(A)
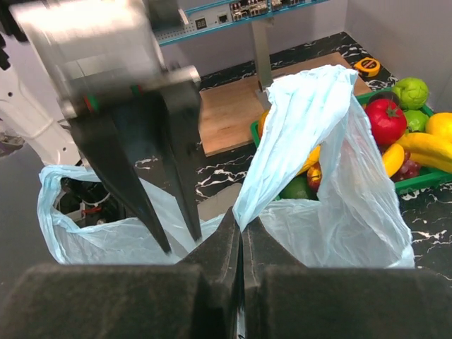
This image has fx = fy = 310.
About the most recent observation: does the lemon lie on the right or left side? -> right
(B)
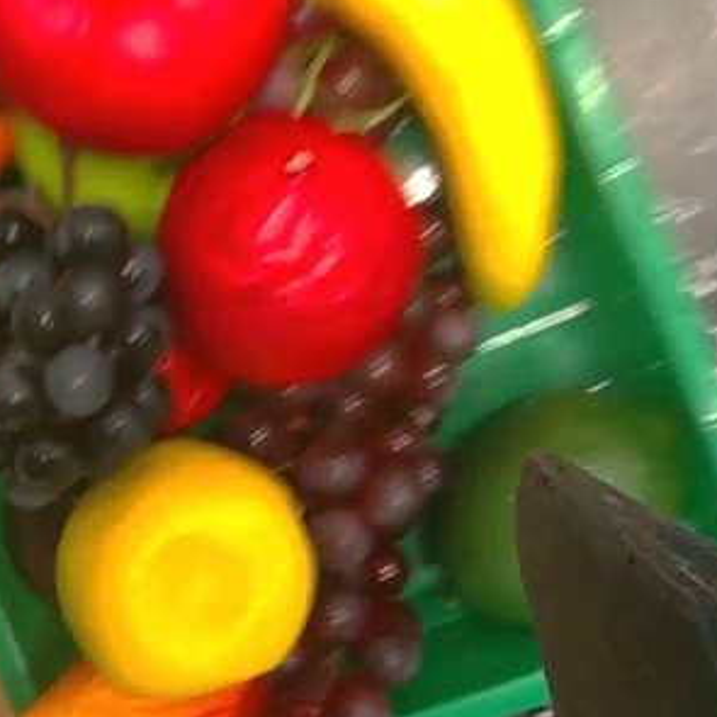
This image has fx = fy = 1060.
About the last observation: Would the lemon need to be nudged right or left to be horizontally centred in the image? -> right
